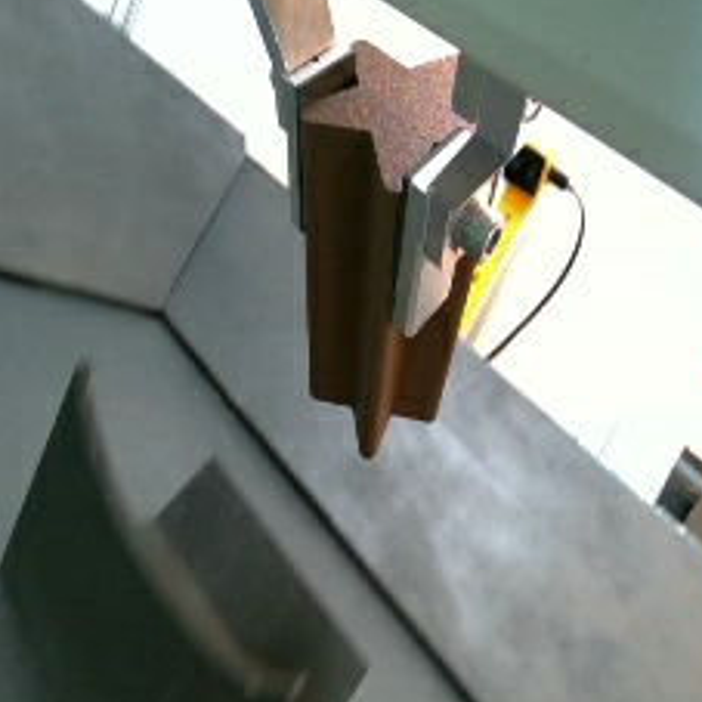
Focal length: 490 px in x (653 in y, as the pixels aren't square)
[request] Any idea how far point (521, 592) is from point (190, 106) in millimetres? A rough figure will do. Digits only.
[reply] 486
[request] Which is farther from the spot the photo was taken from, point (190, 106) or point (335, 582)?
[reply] point (190, 106)
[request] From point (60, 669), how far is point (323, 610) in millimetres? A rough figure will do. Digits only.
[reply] 113
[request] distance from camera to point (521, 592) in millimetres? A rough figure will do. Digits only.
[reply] 358
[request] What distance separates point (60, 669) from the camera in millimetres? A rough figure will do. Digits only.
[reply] 169
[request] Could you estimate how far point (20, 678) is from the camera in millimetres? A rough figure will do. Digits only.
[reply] 165
